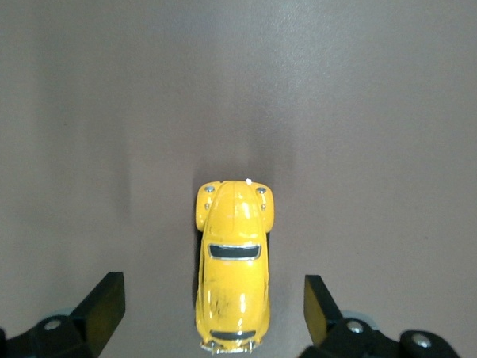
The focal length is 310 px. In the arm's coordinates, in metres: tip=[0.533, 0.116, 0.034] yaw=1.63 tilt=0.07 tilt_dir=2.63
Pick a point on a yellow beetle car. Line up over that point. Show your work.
Yellow beetle car: at (234, 215)
Going straight down, the gripper lands at: (217, 278)
Gap right in the picture ≈ 0.010 m
Gap up in the picture ≈ 0.033 m
Picture right, in the arm's axes = (cos(yaw), sin(yaw)) = (cos(1.63), sin(1.63)) = (-0.059, 0.998)
Picture up, in the arm's axes = (-sin(yaw), cos(yaw)) = (-0.998, -0.059)
Move = gap right × picture right + gap up × picture up = 0.010 × (-0.059, 0.998) + 0.033 × (-0.998, -0.059) = (-0.034, 0.008) m
Goal = tip + move = (0.533, 0.116) + (-0.034, 0.008) = (0.499, 0.124) m
Distance to move = √((-0.034)² + 0.008²) = 0.035 m
Lined up already (within 0.02 m)? 0.035 ≥ 0.02, so no
